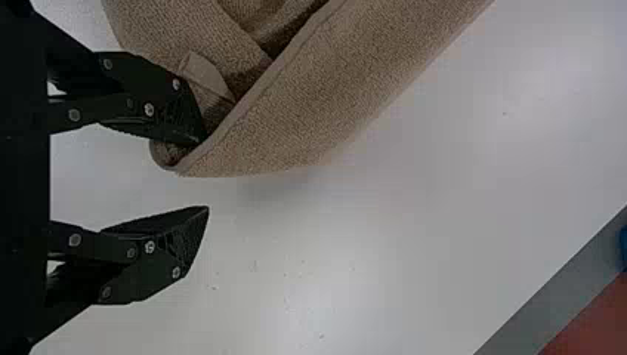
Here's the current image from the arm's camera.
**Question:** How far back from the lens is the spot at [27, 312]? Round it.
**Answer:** 0.10 metres

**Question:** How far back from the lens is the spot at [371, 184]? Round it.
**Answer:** 0.27 metres

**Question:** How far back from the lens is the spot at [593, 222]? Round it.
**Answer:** 0.34 metres

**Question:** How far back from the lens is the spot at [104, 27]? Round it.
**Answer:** 0.20 metres

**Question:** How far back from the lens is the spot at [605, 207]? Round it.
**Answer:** 0.34 metres

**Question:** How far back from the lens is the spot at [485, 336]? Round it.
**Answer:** 0.34 metres

